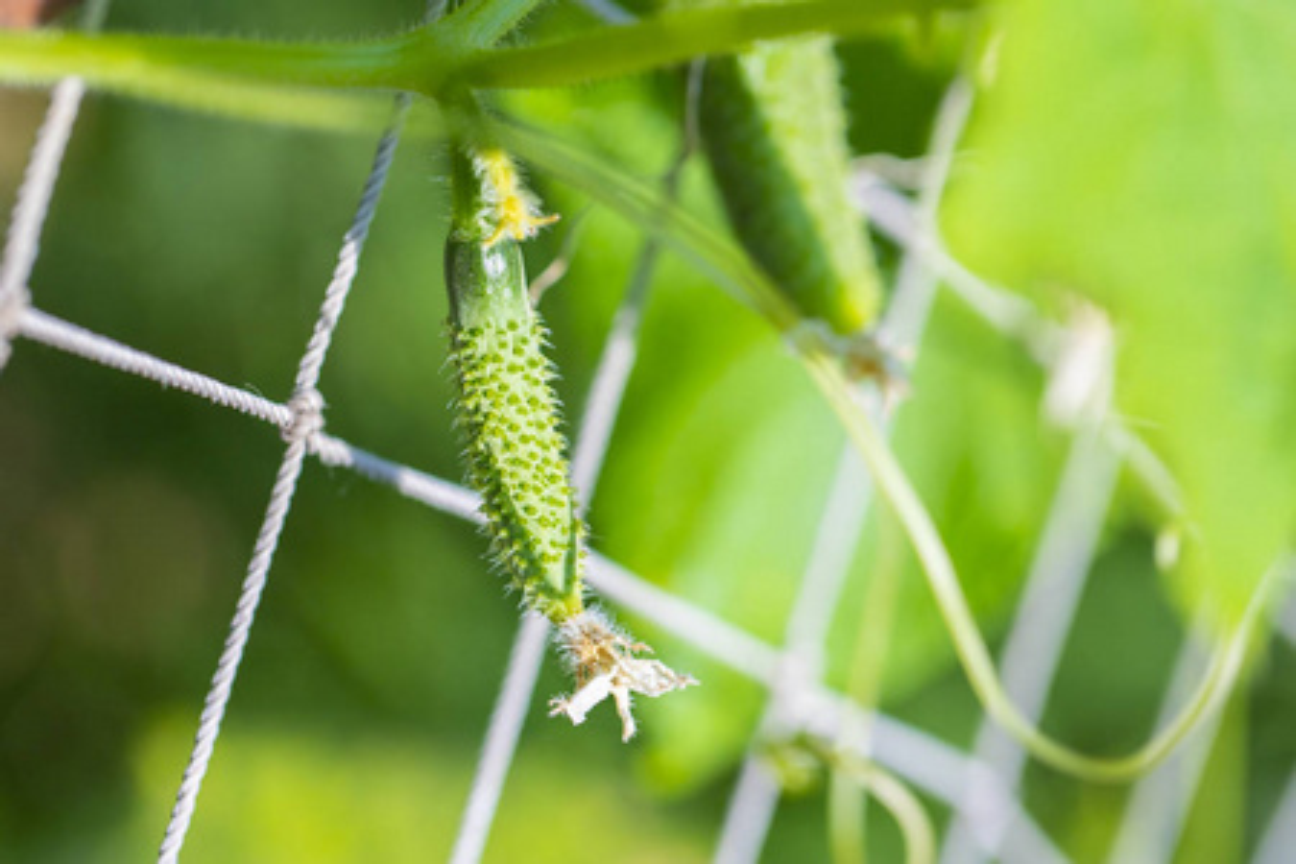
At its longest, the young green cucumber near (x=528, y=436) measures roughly 7 centimetres.
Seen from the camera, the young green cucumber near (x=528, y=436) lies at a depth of 28 centimetres.
